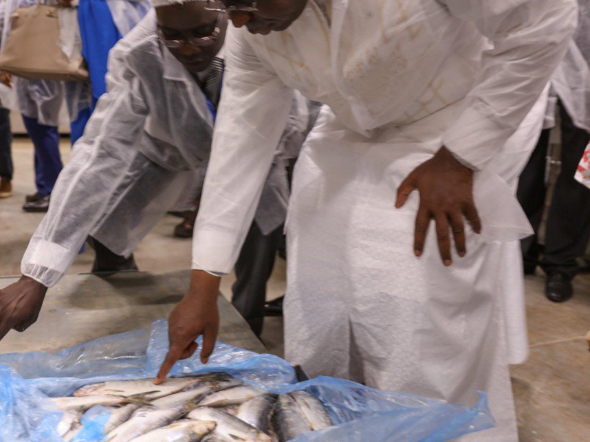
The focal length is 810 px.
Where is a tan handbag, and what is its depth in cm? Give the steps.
Location: (38, 47)
Endpoints: (12, 14), (77, 80)
Apparent span = sqrt((77 - 12)^2 + (80 - 14)^2) = 93 px
True span ≈ 35.2 cm
Depth = focal length * true span / apparent span = 810 * 35.2 / 93 = 306.6 cm
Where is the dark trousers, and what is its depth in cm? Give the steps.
Location: (562, 203)
Endpoints: (554, 273), (561, 104)
Apparent span = sqrt((561 - 554)^2 + (273 - 104)^2) = 169 px
True span ≈ 63.0 cm
Depth = focal length * true span / apparent span = 810 * 63.0 / 169 = 302.0 cm
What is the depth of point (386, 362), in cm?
169.4
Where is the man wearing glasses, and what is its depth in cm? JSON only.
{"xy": [141, 158], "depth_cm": 231.1}
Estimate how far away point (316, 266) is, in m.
1.82
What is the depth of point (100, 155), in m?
2.17
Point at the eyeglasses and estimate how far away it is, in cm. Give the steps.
Location: (192, 39)
Endpoints: (161, 42), (219, 34)
Apparent span = sqrt((219 - 161)^2 + (42 - 34)^2) = 59 px
True span ≈ 15.3 cm
Depth = focal length * true span / apparent span = 810 * 15.3 / 59 = 210.1 cm
